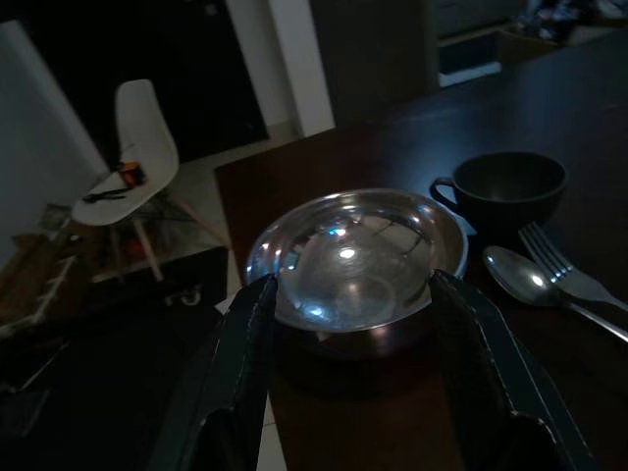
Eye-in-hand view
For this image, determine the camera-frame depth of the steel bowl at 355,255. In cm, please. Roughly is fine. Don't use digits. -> Thirty-eight centimetres.
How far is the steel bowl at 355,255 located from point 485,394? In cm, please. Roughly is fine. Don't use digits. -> Thirty centimetres.
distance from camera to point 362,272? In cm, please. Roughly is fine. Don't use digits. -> Thirty-six centimetres.
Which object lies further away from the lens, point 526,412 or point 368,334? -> Point 368,334.
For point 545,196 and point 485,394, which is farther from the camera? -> Point 545,196.
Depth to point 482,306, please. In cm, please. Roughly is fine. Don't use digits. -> Eight centimetres.
